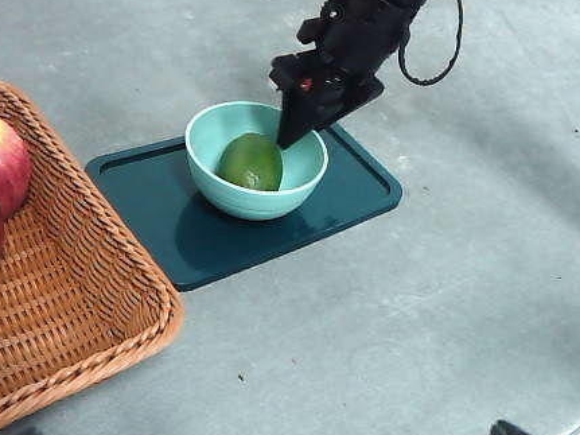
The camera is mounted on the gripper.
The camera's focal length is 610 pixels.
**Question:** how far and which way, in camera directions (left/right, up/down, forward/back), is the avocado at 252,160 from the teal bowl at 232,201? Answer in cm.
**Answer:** right 1.6 cm; up 3.6 cm; forward 1.7 cm

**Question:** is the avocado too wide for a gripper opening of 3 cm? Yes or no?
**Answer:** yes

